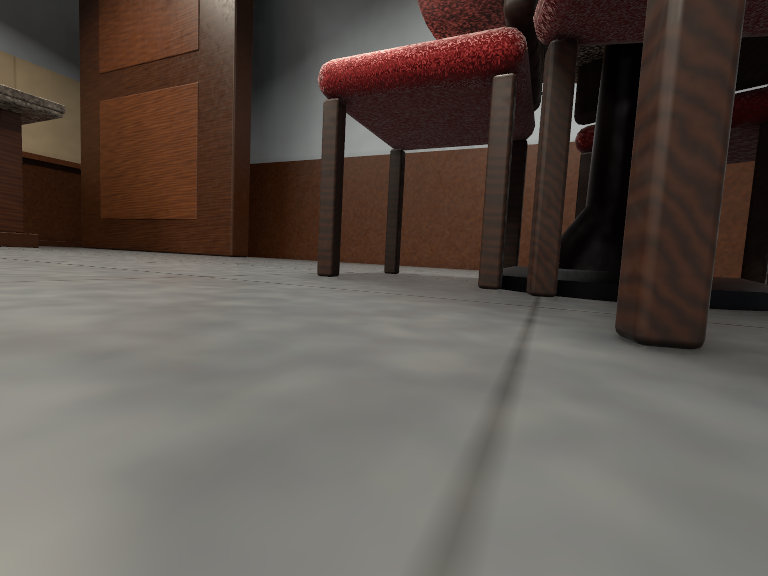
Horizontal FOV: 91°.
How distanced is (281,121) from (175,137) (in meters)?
0.93

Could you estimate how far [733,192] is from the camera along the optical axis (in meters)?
2.20

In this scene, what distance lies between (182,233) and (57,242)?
1.88 metres

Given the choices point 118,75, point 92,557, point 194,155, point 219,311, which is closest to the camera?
point 92,557

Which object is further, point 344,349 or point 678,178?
point 678,178

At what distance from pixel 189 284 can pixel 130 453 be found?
51.1 cm

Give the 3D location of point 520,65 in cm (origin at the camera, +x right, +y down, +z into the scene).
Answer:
(27.0, -44.0, 74.3)

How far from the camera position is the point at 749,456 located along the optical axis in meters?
0.11

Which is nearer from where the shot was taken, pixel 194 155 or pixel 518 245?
pixel 518 245

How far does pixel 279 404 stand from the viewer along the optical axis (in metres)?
0.13

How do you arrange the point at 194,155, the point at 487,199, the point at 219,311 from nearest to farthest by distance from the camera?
the point at 219,311 < the point at 487,199 < the point at 194,155

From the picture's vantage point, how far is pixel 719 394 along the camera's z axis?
0.549ft

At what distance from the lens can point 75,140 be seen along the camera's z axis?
13.826 ft

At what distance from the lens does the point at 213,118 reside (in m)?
3.11

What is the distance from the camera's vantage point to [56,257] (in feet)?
4.14

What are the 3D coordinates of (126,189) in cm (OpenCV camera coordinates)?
(-245.9, -94.1, 358.5)

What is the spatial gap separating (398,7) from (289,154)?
149.6 centimetres

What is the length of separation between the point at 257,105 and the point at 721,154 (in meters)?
4.03

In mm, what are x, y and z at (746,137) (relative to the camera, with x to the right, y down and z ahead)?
(984, -409, 1019)

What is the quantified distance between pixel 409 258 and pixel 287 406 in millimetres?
2925

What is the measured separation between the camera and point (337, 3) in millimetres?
3218

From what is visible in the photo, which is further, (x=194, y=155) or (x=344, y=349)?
(x=194, y=155)

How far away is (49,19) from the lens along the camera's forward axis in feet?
12.91
